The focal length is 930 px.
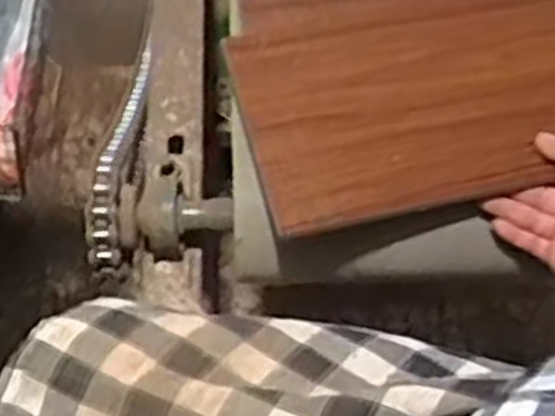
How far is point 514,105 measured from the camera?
29.50 inches

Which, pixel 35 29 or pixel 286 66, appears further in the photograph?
pixel 286 66

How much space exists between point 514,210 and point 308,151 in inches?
6.56

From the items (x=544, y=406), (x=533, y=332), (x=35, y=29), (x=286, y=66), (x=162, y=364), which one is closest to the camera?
(x=544, y=406)

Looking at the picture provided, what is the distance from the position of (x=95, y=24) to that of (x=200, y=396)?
4.771 feet

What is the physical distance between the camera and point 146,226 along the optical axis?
30.35 inches

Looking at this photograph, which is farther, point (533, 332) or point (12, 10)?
point (533, 332)

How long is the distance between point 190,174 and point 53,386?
0.290 metres

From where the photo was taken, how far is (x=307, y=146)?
71.8 cm

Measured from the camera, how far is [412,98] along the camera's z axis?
74.9cm

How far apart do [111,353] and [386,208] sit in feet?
0.772

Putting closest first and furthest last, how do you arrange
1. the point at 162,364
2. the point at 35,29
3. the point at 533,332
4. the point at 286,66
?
the point at 162,364, the point at 35,29, the point at 286,66, the point at 533,332

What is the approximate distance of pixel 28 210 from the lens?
154.1 centimetres

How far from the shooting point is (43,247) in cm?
150.9

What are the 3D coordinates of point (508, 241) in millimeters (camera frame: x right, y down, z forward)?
(182, 26, 740)

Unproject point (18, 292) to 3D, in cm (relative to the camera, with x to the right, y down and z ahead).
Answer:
(-41.6, 13.6, 147.3)

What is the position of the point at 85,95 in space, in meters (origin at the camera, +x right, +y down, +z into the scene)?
(-0.349, -0.205, 1.666)

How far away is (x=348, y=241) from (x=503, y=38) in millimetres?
223

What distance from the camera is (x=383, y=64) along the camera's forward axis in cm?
76.8

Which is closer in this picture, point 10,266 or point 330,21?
point 330,21

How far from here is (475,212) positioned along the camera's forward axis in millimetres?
730

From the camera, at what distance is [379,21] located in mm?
799

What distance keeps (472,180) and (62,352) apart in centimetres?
33.2
